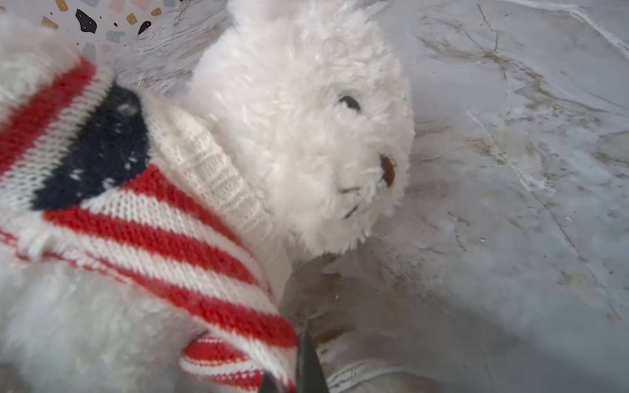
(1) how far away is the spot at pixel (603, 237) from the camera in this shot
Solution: 0.194 m.
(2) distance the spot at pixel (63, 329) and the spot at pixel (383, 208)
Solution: 0.122 m.
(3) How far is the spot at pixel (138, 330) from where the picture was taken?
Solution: 0.094 m.
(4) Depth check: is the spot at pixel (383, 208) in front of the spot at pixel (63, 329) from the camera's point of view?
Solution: No.
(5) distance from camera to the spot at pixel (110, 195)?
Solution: 0.080 m.
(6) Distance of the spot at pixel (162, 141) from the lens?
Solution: 0.090 m.
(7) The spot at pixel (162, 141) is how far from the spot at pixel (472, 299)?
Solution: 0.189 m.
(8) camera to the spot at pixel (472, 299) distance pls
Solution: 0.190 m.
